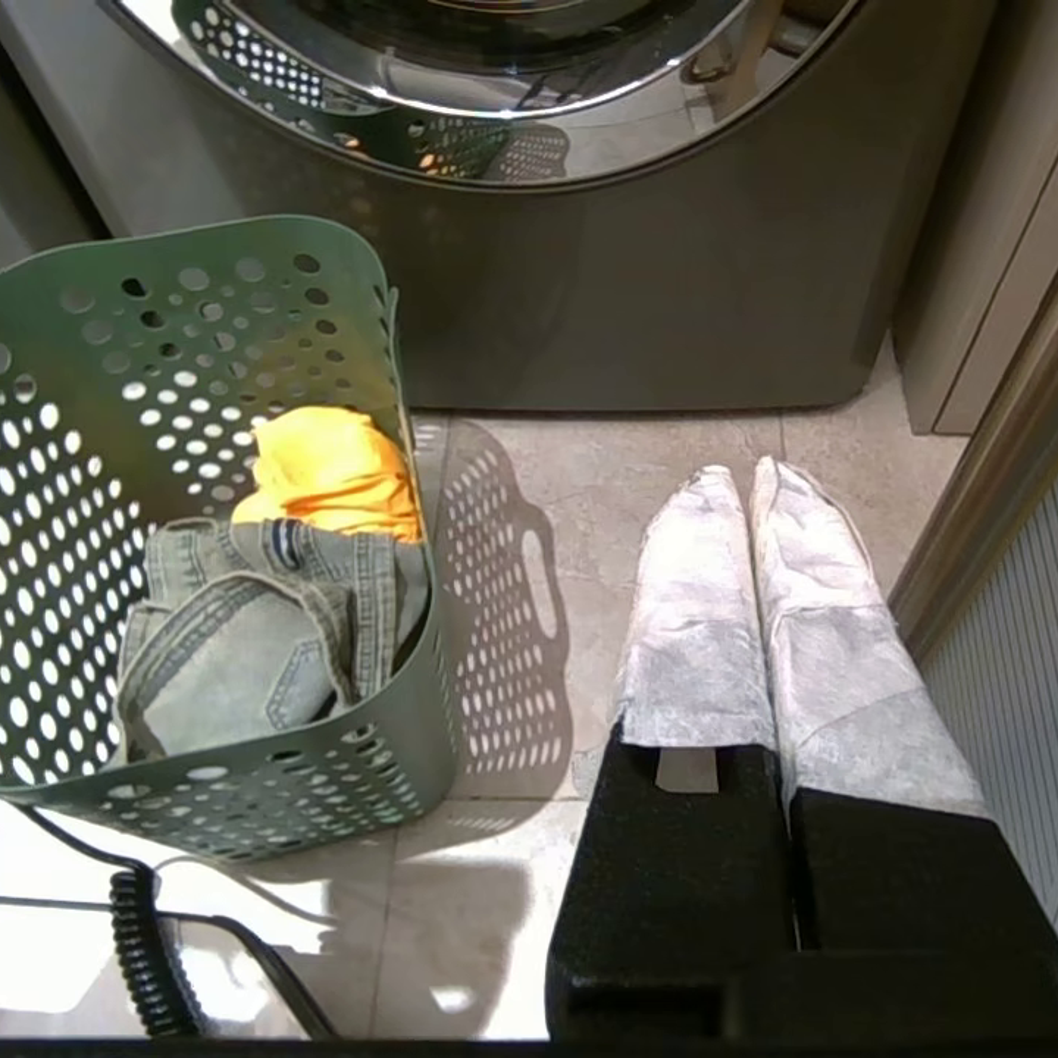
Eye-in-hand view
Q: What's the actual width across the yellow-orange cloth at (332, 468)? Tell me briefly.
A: Somewhere near 12.2 centimetres.
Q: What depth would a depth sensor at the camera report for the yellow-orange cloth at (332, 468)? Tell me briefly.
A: Roughly 75.7 centimetres from the viewpoint.
